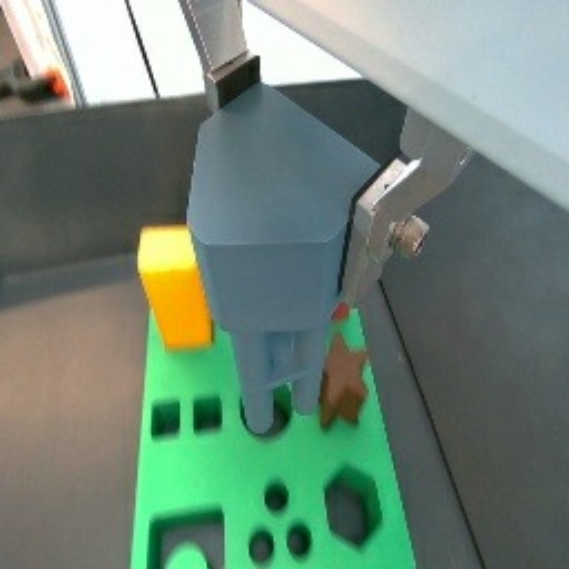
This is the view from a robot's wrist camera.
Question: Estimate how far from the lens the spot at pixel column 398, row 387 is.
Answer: The depth is 41 cm.

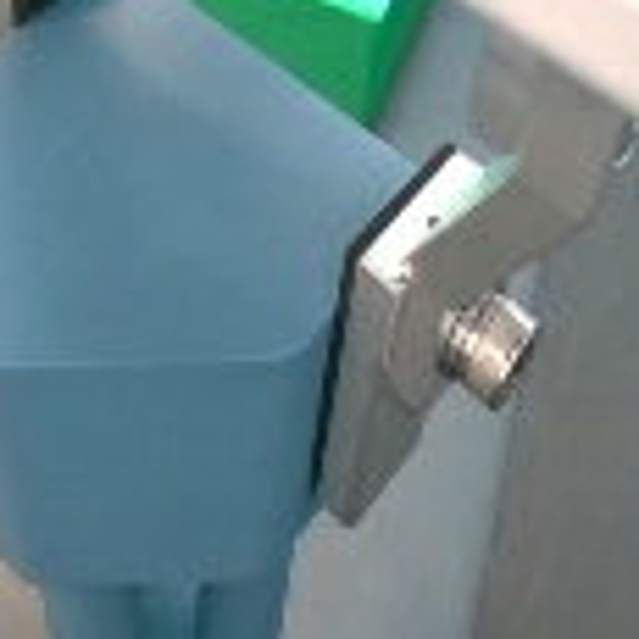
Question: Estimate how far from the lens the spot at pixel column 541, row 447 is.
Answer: The depth is 30 cm.

